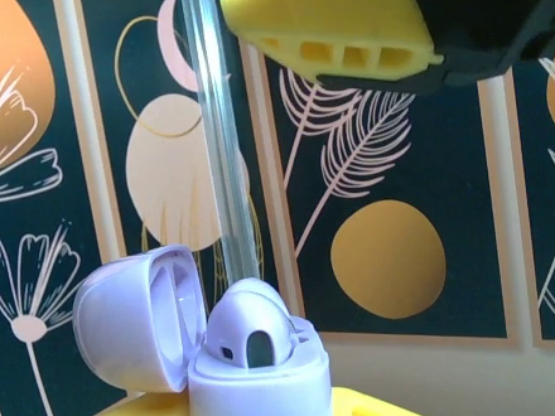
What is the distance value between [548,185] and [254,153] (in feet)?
1.44

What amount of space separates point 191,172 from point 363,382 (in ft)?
1.43

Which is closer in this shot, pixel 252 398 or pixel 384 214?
pixel 252 398

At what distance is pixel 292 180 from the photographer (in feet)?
2.67

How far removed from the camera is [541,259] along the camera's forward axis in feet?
2.10

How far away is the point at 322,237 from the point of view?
801mm

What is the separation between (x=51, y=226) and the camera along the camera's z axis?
58.6 cm

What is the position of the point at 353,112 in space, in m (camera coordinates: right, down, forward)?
(0.112, -0.140, 0.745)

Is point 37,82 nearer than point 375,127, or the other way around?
point 37,82

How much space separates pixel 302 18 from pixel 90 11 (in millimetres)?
621

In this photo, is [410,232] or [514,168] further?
[410,232]

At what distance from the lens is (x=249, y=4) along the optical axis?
0.15 meters

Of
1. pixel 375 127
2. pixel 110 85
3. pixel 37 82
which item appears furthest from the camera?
pixel 375 127

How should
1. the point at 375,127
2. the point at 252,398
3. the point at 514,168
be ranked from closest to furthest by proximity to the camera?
1. the point at 252,398
2. the point at 514,168
3. the point at 375,127

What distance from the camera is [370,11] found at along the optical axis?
5.85 inches

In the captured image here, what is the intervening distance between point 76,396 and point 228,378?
0.61 m

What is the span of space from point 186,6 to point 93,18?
0.20m

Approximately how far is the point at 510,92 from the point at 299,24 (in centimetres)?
57.3

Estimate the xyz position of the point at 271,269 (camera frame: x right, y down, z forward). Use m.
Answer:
(-0.010, 0.106, 0.858)

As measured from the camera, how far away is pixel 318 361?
0.216 ft

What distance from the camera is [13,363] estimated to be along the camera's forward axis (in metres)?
0.53

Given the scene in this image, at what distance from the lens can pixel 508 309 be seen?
0.67 m

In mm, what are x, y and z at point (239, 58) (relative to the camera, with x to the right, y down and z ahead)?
(-64, -247, 834)
